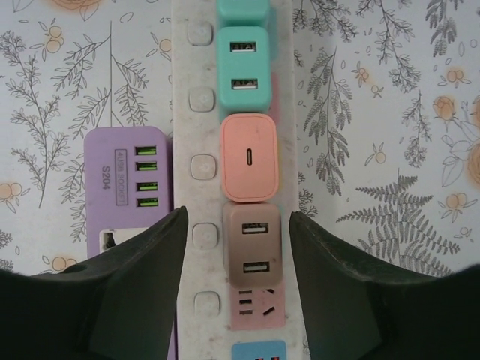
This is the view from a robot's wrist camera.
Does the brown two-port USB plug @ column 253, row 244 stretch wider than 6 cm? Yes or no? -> no
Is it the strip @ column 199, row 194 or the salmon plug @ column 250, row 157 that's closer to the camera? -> the salmon plug
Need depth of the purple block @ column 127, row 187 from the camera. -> 17.6 cm
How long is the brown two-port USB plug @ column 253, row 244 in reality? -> 4.0 cm
